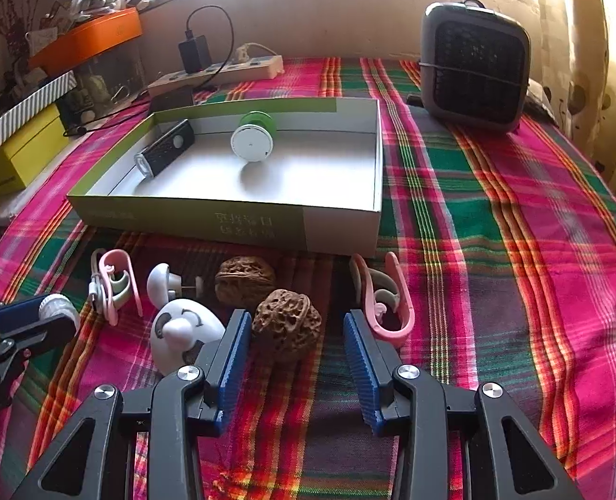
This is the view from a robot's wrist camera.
Input: the depth at the beige wall near x=342, y=14 (mm)?
Output: Approximately 425 mm.
